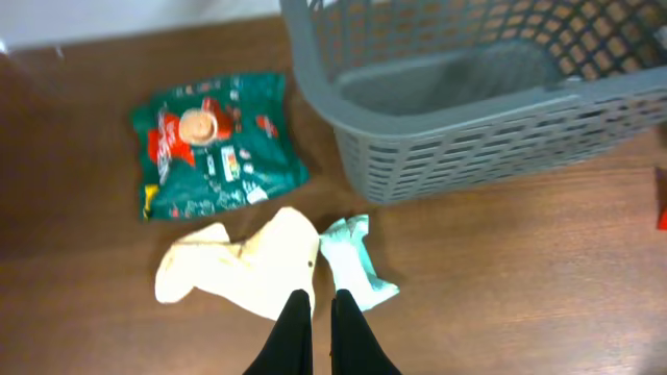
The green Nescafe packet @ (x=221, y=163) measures 223 millimeters across.
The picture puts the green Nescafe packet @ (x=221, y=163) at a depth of 437 millimeters.
